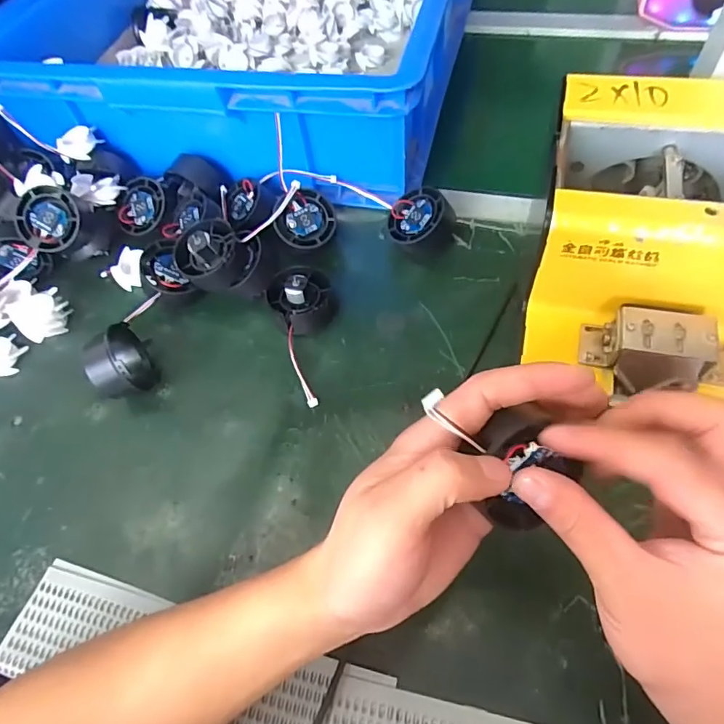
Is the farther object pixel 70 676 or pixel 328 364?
pixel 328 364

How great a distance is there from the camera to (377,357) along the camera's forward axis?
14.85 inches

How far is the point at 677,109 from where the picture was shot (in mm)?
269

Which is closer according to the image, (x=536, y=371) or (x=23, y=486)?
(x=536, y=371)

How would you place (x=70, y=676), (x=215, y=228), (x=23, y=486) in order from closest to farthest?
1. (x=70, y=676)
2. (x=23, y=486)
3. (x=215, y=228)

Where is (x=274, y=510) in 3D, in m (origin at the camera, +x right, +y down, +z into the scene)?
(-0.057, 0.096, 0.320)

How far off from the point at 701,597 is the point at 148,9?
75.8 centimetres

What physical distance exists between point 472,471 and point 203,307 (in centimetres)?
30.8

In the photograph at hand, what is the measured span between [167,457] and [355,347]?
0.519 feet

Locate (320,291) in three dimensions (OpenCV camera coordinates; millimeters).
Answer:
(-32, -56, 390)

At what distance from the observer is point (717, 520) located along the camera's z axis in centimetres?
17.4

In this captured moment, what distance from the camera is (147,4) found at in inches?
23.50

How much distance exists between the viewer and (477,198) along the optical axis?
17.48 inches

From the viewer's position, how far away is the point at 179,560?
31.1cm

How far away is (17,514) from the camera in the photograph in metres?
0.335

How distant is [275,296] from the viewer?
39.5 centimetres

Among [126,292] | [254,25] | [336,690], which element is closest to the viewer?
[336,690]

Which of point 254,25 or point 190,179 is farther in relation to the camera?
point 254,25

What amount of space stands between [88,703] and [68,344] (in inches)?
11.46

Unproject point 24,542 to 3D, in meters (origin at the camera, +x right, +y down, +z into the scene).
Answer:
(-0.222, 0.119, 0.326)

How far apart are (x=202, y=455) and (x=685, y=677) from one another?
0.960ft

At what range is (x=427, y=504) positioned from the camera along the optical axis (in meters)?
0.178

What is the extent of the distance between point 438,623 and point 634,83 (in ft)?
1.062
